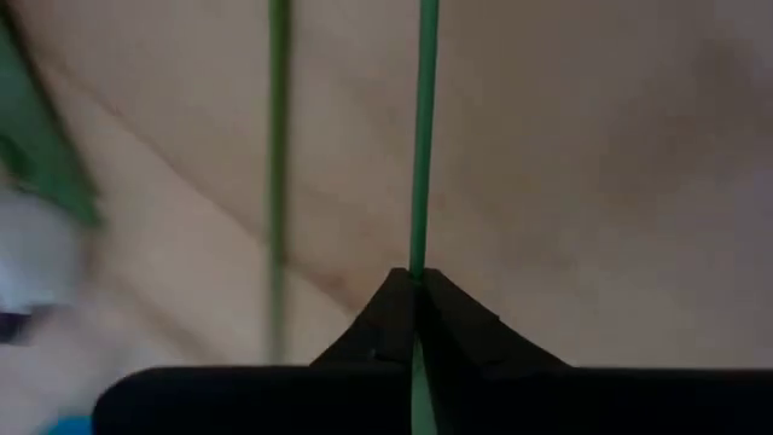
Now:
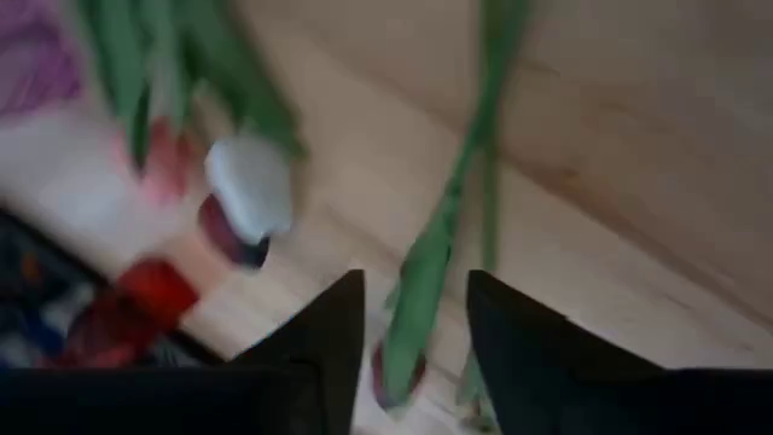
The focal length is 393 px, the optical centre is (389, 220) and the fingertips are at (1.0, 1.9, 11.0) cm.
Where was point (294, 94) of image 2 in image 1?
[97, 165]
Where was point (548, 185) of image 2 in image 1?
[322, 287]
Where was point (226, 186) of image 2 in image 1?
out of view
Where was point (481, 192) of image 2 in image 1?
[271, 288]
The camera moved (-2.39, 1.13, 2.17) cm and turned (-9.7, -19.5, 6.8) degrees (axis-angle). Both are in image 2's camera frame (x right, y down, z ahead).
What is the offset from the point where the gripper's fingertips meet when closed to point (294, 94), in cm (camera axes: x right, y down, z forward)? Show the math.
In image 1: (97, 165)
Lens distortion: small
Without the rotation = (97, 165) rotated by (9.7, 19.5, -6.8) degrees = (256, 133)
Disparity in y = 133 − 94 = 39 px
Pixels from centre = 133 − 220 = -87 px
Depth = (focal length × move down − pixels from centre × move ahead) ÷ disparity = (393 × 1.13 − (-87) × 2.17) ÷ 39 = (444.09 − (-188.79)) ÷ 39 = 632.88 ÷ 39 = 16.2 cm
Right of the camera = (x − centre x) × depth ÷ focal length = (294 − 389) × 16.2 ÷ 393 = -3.9 cm
Down from the camera = (y − centre y) × depth ÷ focal length = (94 − 220) × 16.2 ÷ 393 = -5.2 cm
Offset = (right, down, depth) − fingertips = (-3.9, -5.2, 16.2) − (1.0, 1.9, 11.0) = (-4.9, -7.1, 5.2) cm
Would the fingertips close on that exact spot? no
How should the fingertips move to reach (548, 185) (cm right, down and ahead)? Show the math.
In image 1: (322, 287)
Lens distortion: small
Without the rotation = (322, 287) rotated by (9.7, 19.5, -6.8) degrees = (461, 219)
Disparity in x = 461 − 548 = -87 px
Pixels from centre = 461 − 389 = 72 px
Depth = (focal length × move right − pixels from centre × move ahead) ÷ disparity = (393 × (-2.39) − 72 × 2.17) ÷ (-87) = (-939.27 − 156.24) ÷ (-87) = -1095.51 ÷ (-87) = 12.6 cm
Right of the camera = (x − centre x) × depth ÷ focal length = (548 − 389) × 12.6 ÷ 393 = 5.1 cm
Down from the camera = (y − centre y) × depth ÷ focal length = (185 − 220) × 12.6 ÷ 393 = -1.1 cm
Offset = (right, down, depth) − fingertips = (5.1, -1.1, 12.6) − (1.0, 1.9, 11.0) = (4.1, -3.0, 1.6) cm
Would the fingertips close on that exact spot? no
